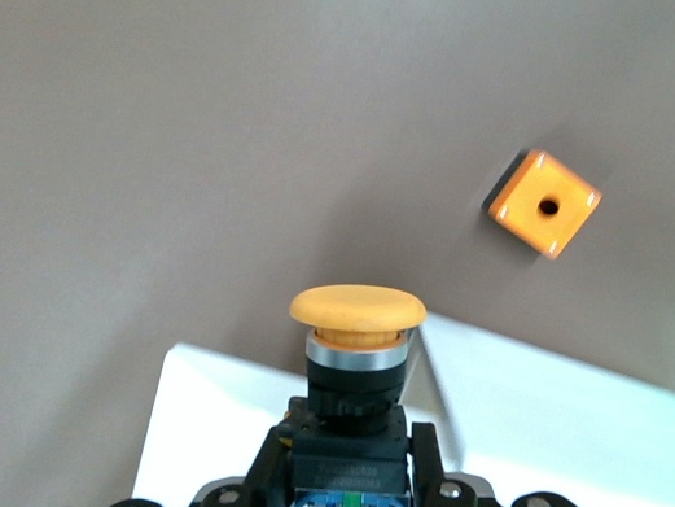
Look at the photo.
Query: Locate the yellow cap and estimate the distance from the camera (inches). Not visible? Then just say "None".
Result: (x=356, y=309), 6 inches
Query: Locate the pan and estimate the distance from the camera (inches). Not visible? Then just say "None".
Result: None
